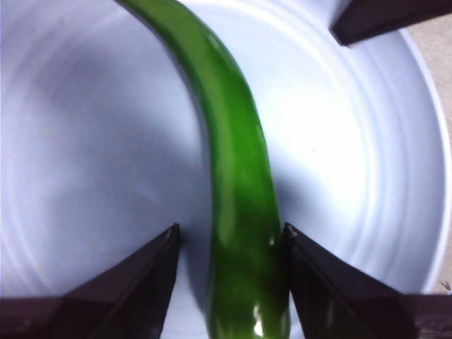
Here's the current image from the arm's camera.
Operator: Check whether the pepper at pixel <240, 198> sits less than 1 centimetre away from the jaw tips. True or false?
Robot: false
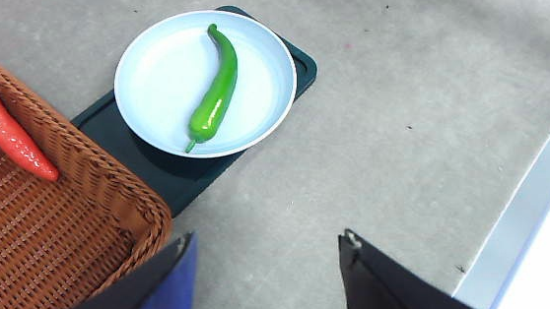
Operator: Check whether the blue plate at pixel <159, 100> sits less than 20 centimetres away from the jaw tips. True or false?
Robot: false
